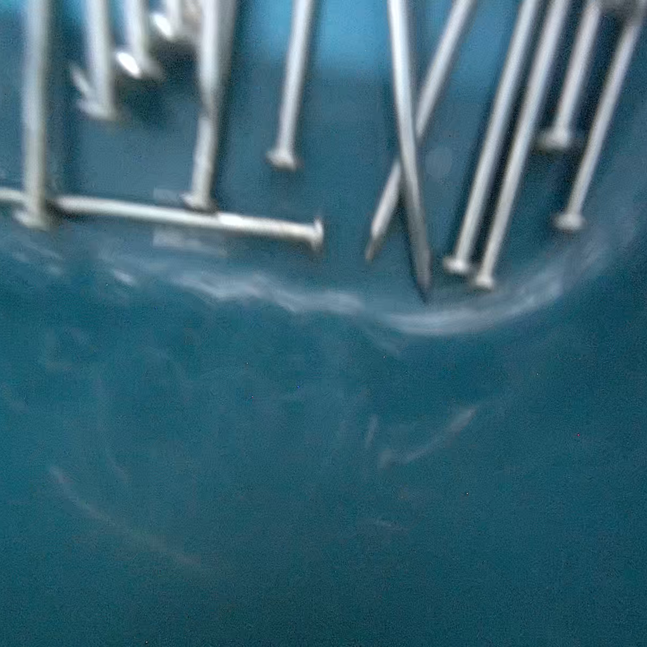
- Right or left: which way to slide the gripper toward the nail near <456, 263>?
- right
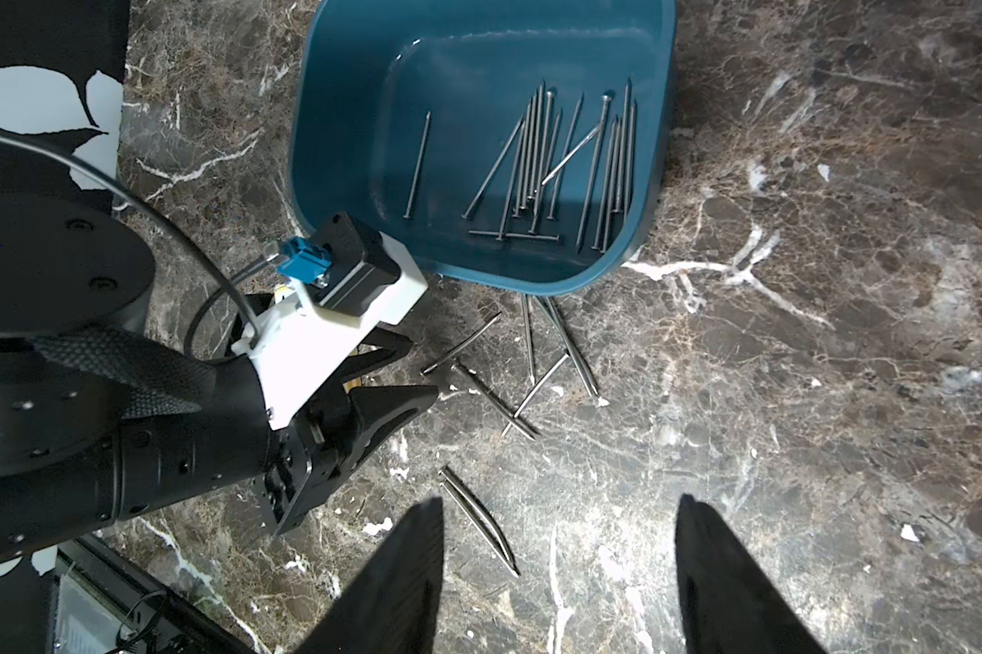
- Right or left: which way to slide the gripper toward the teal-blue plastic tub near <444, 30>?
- left
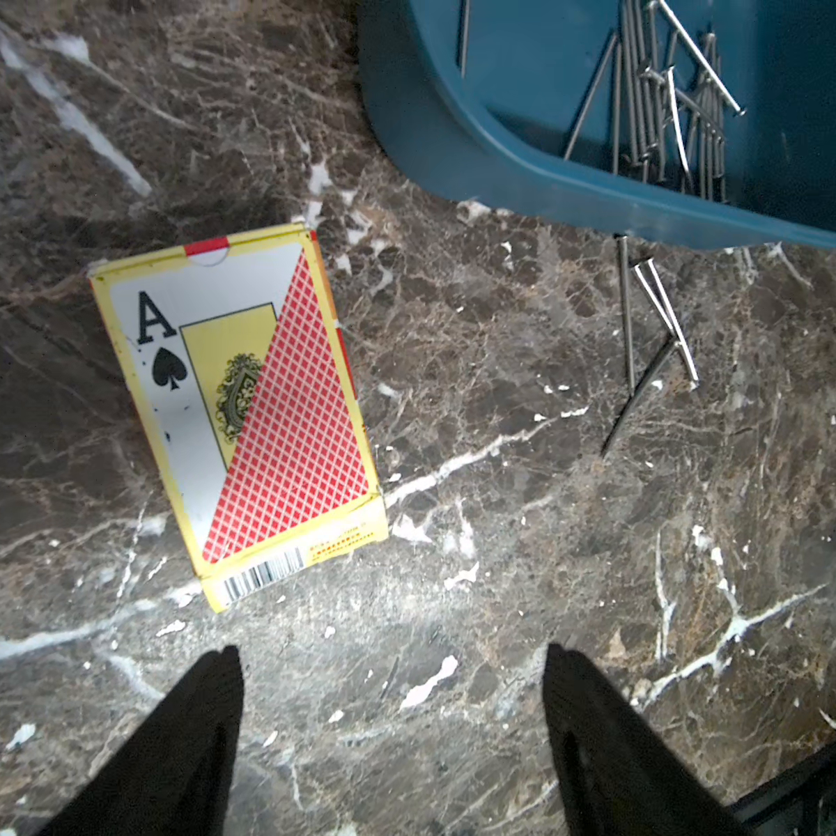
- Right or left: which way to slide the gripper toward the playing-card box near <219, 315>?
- left
